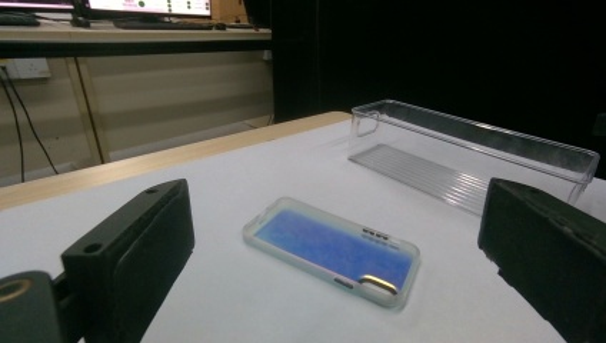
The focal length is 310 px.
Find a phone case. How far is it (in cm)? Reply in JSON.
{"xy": [329, 247], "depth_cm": 27.3}
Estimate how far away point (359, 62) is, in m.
1.226
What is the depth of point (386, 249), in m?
0.277
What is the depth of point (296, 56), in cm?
137.7
